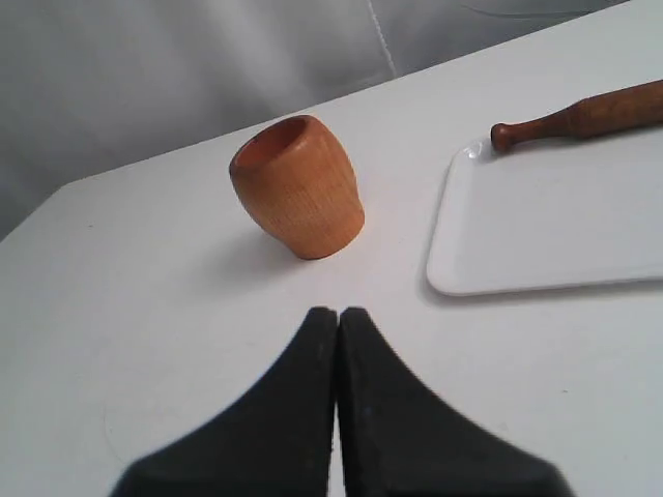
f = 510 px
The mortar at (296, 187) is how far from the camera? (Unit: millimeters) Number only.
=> 408
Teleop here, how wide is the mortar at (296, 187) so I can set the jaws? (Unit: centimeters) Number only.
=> 9.8
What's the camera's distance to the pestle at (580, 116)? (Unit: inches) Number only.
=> 16.7
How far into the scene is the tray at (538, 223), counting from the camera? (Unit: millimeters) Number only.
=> 381
